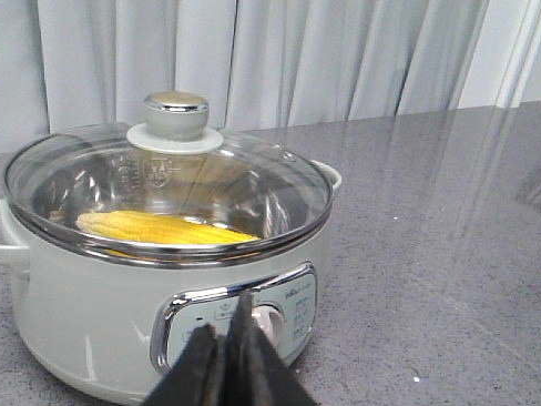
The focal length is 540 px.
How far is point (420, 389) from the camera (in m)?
0.43
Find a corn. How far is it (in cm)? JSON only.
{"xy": [136, 226], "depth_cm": 42.3}
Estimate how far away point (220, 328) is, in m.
0.33
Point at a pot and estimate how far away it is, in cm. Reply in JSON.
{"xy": [109, 305], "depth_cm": 32.8}
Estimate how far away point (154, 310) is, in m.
0.32
